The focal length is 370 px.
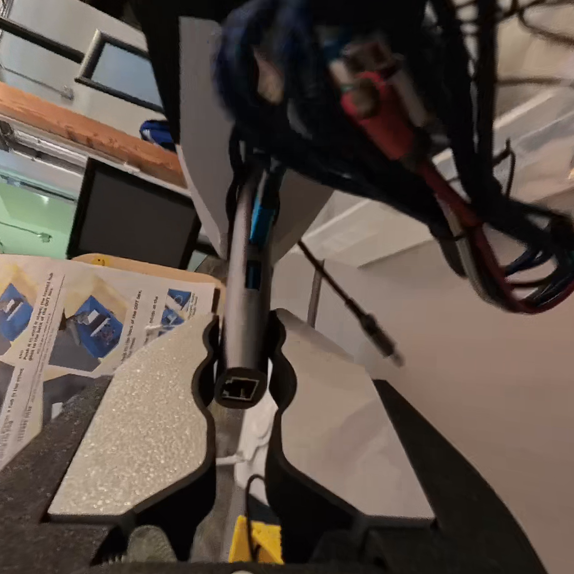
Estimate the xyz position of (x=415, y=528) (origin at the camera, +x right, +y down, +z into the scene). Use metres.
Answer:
(0.021, 0.042, 0.060)

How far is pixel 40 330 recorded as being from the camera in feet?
1.411

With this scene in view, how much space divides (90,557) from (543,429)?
0.278 metres

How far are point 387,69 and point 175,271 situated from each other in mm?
439

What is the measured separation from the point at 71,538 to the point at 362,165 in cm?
9.0

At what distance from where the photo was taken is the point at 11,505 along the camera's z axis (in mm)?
53

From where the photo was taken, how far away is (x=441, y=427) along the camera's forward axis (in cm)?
30.2

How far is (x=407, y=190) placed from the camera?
0.308 ft

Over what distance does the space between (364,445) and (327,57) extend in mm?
74

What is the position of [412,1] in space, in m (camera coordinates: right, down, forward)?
(0.020, -0.047, 0.073)

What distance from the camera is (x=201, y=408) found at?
8.0 centimetres

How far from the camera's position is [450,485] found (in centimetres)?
6.8

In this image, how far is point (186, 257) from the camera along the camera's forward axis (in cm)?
103.9

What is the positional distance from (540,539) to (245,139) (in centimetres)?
27.9

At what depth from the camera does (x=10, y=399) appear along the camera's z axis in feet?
1.305

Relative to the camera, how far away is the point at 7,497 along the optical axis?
5.5cm

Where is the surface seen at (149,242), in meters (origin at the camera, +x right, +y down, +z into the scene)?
(-0.384, -0.110, 0.988)
